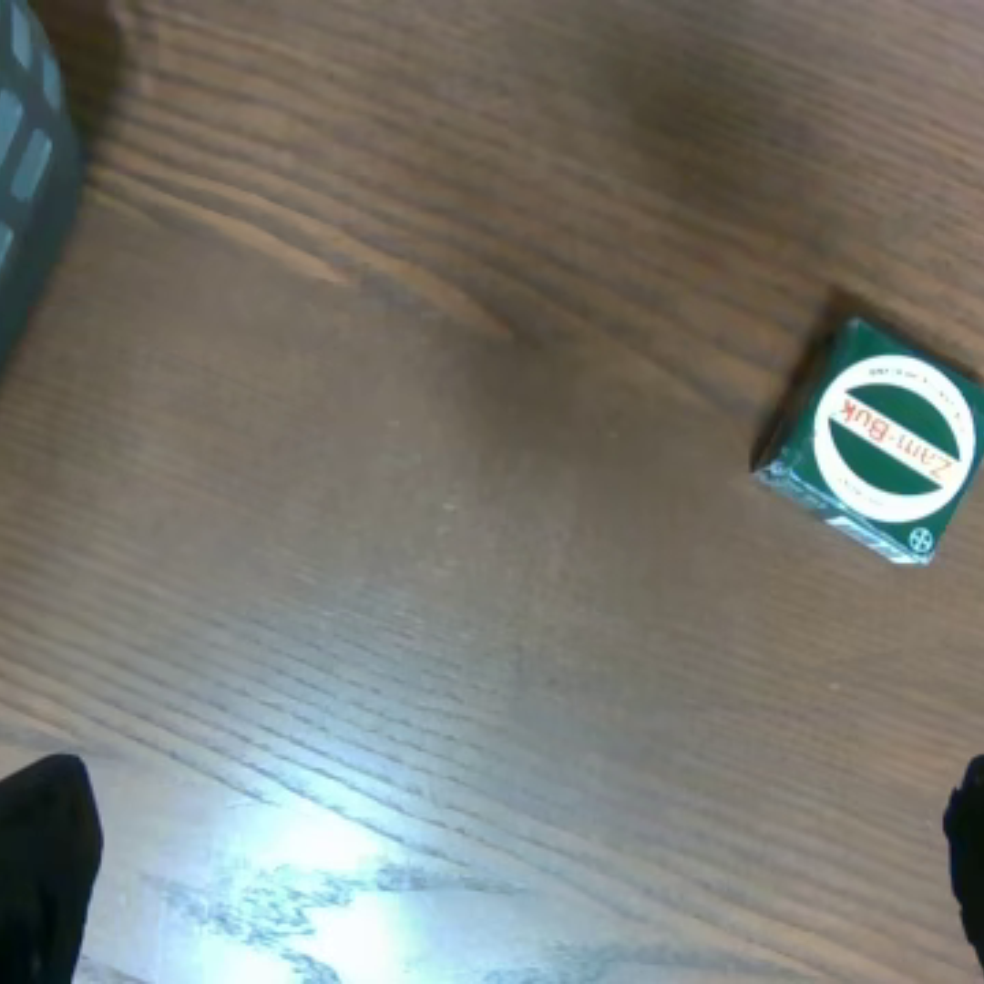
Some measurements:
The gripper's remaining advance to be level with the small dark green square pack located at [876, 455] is 203 mm.
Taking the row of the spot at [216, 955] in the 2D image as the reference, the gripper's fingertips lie above it.
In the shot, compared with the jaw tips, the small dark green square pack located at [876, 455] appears higher.
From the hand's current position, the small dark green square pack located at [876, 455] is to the right.
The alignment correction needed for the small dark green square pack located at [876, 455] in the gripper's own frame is 122 mm to the right and 47 mm down.
